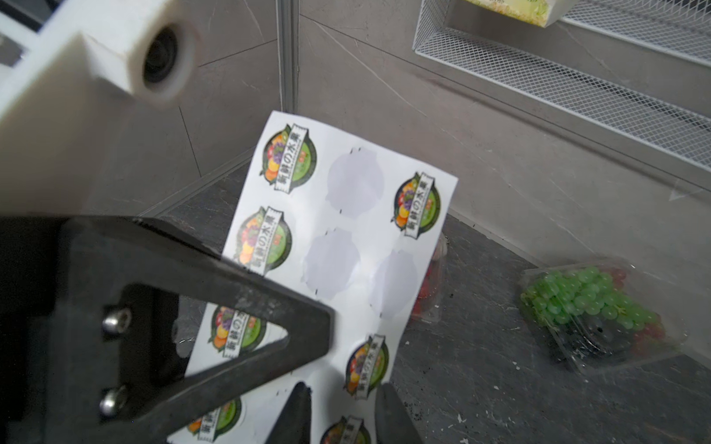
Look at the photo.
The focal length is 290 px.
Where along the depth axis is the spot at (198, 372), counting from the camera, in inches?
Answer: Close to 3.9in.
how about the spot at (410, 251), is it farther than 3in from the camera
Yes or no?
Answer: yes
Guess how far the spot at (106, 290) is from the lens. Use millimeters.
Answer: It's 77mm away.
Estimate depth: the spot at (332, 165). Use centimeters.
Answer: It's about 10.5cm away.
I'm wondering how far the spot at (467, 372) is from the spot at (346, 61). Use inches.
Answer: It's about 23.8in.
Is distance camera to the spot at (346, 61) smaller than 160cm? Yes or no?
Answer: yes
